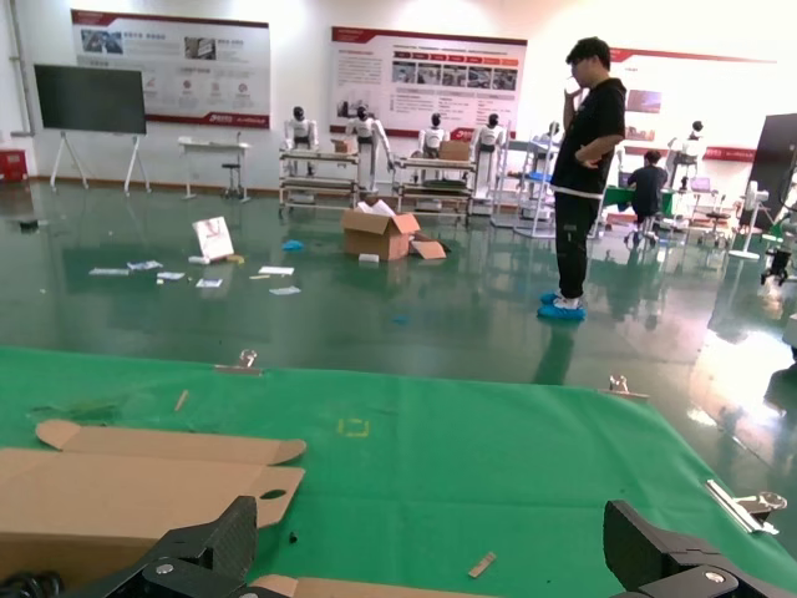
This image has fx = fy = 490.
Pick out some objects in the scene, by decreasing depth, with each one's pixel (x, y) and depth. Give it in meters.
white desk: [188, 146]; 6.886 m
white humanoid robot: [300, 132]; 6.868 m
white humanoid robot: [369, 131]; 6.804 m
white humanoid robot: [488, 141]; 6.756 m
wall poster board: [401, 77]; 6.739 m
wall poster board: [194, 71]; 6.675 m
red box: [13, 163]; 6.659 m
black display screen: [70, 97]; 6.635 m
white humanoid robot: [685, 156]; 6.336 m
wall poster board: [668, 92]; 6.215 m
flattened brown cardboard box: [386, 237]; 4.308 m
small cardboard scrap: [213, 236]; 3.947 m
metal binder clip: [751, 513]; 0.514 m
open cardboard box: [85, 510]; 0.411 m

